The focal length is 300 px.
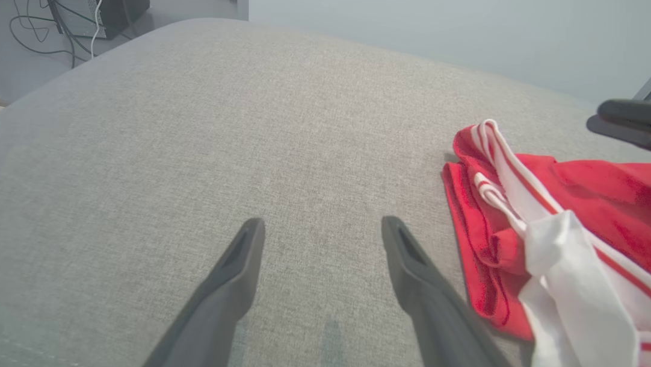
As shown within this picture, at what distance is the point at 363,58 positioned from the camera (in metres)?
0.373

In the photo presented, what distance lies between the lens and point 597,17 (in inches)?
22.53

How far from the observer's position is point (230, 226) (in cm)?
17.5

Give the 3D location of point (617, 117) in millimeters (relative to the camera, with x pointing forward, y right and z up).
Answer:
(161, 166, 38)

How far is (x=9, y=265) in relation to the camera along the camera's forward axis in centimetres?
14.5

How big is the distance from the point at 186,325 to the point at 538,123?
361 mm

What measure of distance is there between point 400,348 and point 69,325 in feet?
0.526

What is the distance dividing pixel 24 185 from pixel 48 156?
1.02 inches

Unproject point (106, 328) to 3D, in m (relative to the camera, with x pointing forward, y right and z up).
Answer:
(0.136, -0.104, -0.069)

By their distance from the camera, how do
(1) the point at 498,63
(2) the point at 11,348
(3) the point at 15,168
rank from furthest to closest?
1. (1) the point at 498,63
2. (3) the point at 15,168
3. (2) the point at 11,348

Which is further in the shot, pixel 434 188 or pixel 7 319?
pixel 434 188

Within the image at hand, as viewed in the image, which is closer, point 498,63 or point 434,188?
point 434,188

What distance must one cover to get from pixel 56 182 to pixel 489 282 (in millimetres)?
267

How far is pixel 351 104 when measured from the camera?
27.5 centimetres

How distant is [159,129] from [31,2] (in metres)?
1.945

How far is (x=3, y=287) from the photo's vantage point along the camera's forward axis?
0.139m

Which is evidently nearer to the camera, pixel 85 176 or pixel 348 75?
pixel 85 176

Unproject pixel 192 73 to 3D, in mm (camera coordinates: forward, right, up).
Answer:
(285, -131, 107)

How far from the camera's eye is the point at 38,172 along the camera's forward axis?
18.2cm

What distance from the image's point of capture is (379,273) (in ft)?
0.551

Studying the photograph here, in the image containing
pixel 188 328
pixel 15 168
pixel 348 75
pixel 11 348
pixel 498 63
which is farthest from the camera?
pixel 498 63

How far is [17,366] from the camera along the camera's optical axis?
0.399 feet

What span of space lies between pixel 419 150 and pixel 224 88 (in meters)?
0.181
